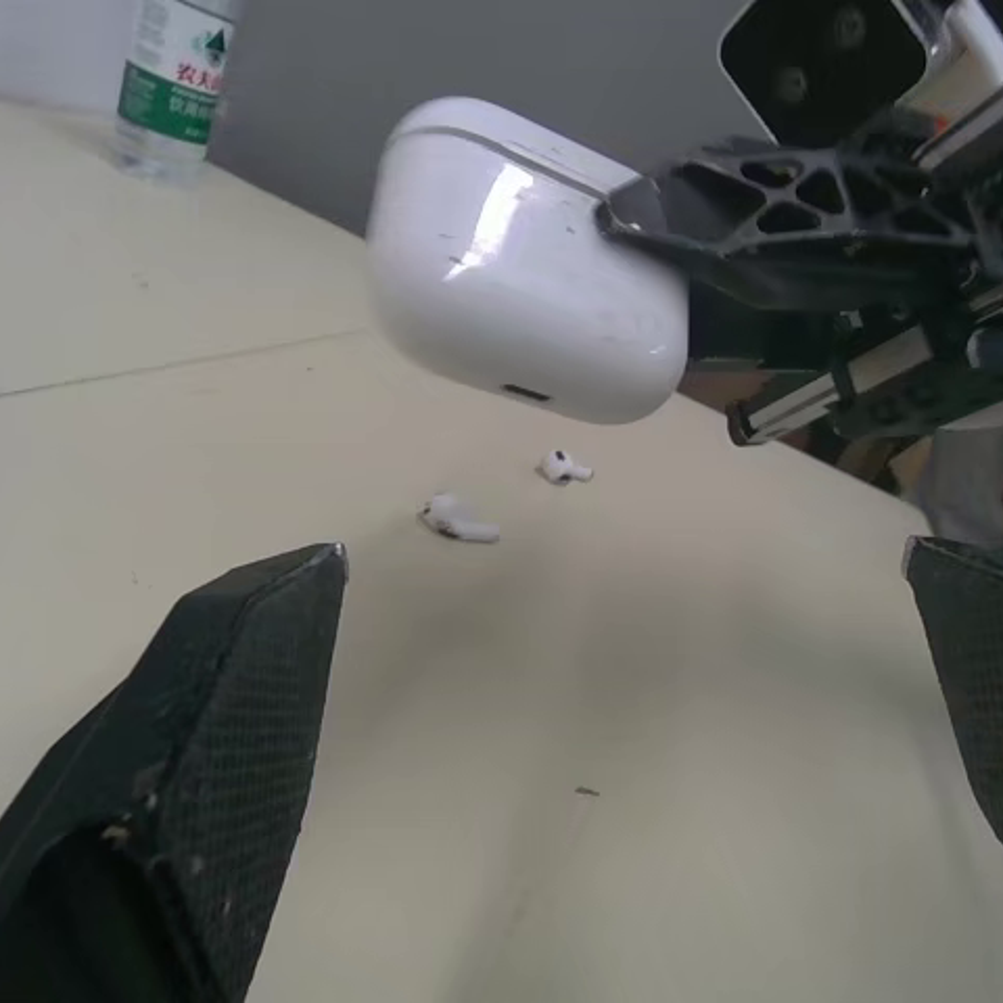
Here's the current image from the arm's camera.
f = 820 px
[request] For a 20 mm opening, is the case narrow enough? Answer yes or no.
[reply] no
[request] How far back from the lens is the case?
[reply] 113 mm
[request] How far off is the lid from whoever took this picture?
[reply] 121 mm
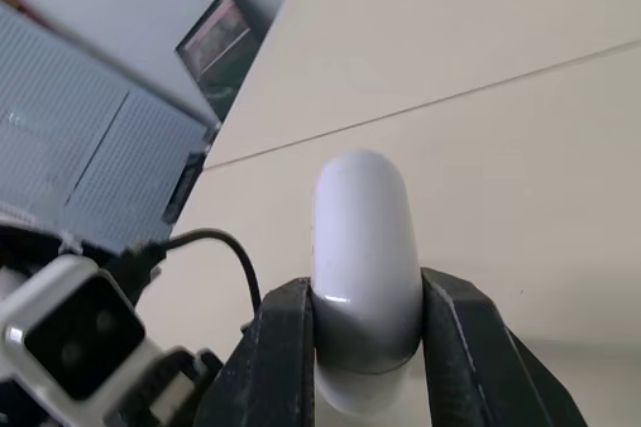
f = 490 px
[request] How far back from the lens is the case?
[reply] 86 mm
